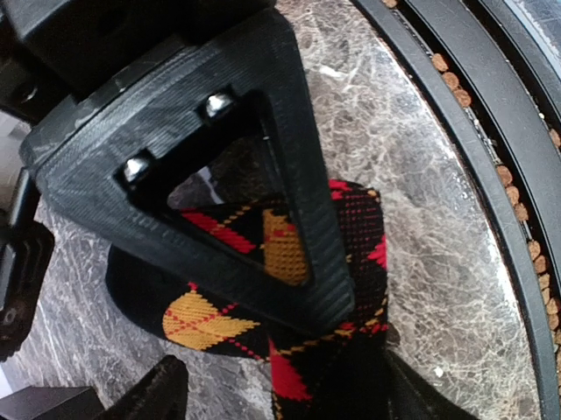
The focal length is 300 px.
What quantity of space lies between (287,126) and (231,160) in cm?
6.4

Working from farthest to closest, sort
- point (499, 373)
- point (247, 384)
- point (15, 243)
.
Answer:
point (247, 384) > point (499, 373) > point (15, 243)

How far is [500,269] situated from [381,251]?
54 millimetres

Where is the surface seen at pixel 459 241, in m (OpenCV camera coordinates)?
(0.070, 0.011, 0.097)

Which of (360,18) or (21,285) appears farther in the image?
(360,18)

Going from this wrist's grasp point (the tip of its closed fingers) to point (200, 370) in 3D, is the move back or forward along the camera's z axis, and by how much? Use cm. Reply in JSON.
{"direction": "forward", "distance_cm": 5.4}

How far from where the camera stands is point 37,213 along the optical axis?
8.08 inches

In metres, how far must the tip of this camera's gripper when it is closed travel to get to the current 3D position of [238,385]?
0.062

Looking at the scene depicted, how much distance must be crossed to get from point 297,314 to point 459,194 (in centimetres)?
7.3

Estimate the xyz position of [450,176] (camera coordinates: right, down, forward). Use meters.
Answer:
(0.065, -0.013, 0.097)

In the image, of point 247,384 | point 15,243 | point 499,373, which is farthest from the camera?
point 247,384

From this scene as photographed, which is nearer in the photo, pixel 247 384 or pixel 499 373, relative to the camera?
pixel 499 373

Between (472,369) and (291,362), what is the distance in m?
0.082

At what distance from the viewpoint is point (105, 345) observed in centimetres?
17.8

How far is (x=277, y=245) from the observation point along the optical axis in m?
0.083

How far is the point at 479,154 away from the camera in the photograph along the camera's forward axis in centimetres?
9.2

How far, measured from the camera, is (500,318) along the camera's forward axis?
91mm

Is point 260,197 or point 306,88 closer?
point 306,88

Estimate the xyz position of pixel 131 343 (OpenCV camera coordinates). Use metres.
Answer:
(-0.092, 0.085, 0.166)

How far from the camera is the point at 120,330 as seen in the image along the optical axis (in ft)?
0.554

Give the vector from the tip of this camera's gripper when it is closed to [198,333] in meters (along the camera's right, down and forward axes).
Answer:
(-0.039, 0.006, 0.043)

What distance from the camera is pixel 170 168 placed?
0.239 ft

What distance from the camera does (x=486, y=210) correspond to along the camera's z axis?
0.304ft

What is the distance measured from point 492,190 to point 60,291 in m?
0.285

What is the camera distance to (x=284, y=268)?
8.2 cm

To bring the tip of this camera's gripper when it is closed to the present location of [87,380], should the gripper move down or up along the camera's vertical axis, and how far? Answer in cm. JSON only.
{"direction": "down", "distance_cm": 9.3}

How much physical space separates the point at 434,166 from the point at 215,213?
0.085 m
